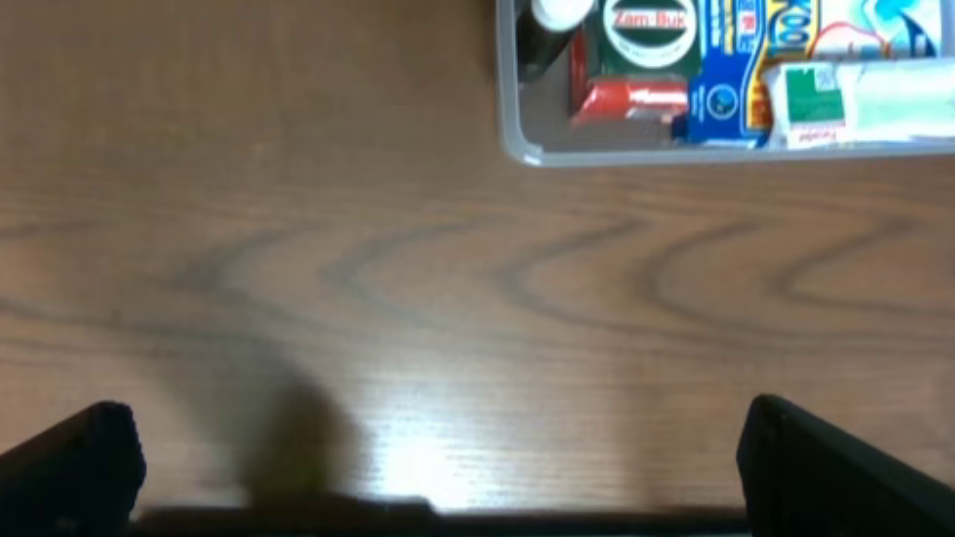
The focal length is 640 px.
- Could you tell me the side and height adjustment to line the gripper up with the green Zam-Buk box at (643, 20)?
- The offset is 12.7 cm right and 0.8 cm up.
- quick check: the white packet left or right of the tool tip
- Looks like right.
- I need the approach-axis distance from the fingertips to the white packet.
- About 30.5 cm.
